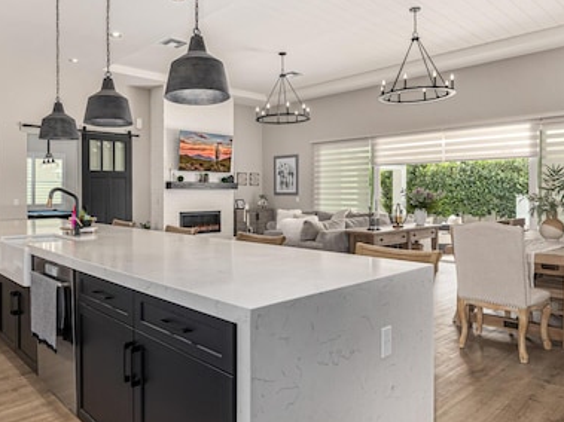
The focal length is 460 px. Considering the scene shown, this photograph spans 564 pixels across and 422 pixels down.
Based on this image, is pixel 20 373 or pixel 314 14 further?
pixel 314 14

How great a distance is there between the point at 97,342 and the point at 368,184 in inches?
303

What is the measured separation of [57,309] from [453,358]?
2.75 m

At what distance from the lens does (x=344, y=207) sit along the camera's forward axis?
9714 mm

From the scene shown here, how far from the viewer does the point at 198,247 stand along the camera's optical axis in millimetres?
2699

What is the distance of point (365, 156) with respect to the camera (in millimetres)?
9317

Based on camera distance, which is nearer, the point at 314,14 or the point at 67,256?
the point at 67,256

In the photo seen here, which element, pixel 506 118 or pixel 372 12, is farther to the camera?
pixel 506 118

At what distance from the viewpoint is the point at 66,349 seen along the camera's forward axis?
235 cm

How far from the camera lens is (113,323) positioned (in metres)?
1.92

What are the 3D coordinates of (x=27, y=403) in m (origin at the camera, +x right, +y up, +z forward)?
(-1.46, -1.11, 2.52)

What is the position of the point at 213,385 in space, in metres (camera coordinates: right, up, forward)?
(-0.22, -0.54, 1.43)

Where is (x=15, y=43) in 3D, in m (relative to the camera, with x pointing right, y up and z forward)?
(-3.60, 2.27, 5.78)

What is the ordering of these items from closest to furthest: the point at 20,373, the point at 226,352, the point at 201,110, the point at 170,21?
the point at 226,352, the point at 20,373, the point at 170,21, the point at 201,110

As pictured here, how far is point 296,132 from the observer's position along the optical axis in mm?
10445

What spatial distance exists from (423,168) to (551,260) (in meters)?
7.96

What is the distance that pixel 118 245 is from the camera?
2.72m

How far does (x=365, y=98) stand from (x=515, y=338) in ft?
19.5

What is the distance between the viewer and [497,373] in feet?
10.9

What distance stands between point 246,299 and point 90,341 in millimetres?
1125

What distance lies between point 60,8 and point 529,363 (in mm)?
5361

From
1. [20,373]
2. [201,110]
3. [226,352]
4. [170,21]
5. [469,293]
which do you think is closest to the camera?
[226,352]

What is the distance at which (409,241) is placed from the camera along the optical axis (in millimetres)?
7054
